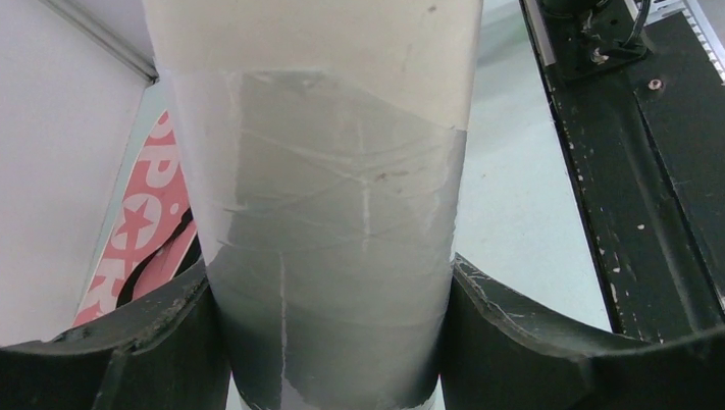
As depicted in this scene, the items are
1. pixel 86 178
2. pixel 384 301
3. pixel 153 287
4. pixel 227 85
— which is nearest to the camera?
pixel 227 85

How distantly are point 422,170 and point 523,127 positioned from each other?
1.271 ft

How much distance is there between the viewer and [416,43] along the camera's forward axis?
2.48 inches

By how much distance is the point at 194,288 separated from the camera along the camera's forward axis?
0.10 metres

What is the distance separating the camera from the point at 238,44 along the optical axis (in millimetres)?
60

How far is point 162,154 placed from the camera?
685 mm

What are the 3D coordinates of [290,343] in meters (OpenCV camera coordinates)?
(-0.015, 0.028, 0.089)

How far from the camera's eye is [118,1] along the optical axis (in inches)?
30.65

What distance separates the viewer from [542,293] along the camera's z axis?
0.36 m

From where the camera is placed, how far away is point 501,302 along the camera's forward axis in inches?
3.67

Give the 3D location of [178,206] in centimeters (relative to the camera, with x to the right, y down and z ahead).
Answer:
(-26.5, 0.2, 62.1)

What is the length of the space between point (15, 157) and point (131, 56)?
32.8cm

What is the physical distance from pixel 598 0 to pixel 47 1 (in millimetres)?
867

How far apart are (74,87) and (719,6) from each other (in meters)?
0.91

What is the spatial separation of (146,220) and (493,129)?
50.6cm

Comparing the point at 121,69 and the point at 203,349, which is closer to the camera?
the point at 203,349

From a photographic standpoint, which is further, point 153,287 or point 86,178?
point 86,178

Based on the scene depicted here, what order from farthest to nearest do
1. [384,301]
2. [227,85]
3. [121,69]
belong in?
[121,69], [384,301], [227,85]

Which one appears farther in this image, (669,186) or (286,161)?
(669,186)

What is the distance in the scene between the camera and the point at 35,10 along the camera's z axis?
2.382 ft

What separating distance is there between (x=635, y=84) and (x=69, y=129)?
0.83 metres

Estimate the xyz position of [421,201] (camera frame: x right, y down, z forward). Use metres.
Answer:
(0.010, -0.001, 0.078)

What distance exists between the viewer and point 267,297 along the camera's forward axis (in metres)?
0.08
